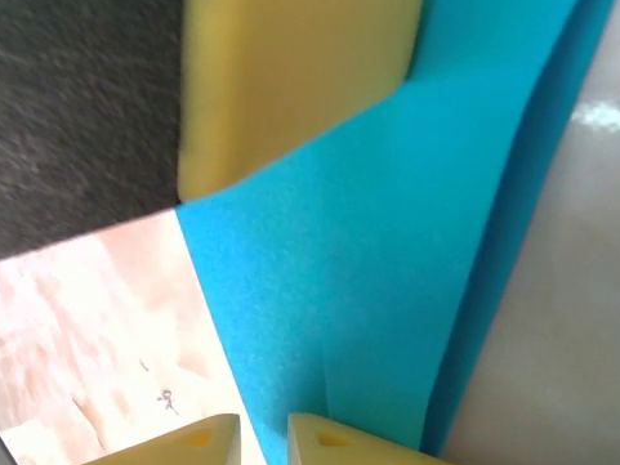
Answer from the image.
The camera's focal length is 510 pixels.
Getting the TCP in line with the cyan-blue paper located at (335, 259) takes 1 cm to the right and 3 cm up.
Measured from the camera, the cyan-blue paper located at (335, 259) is 9 cm away.
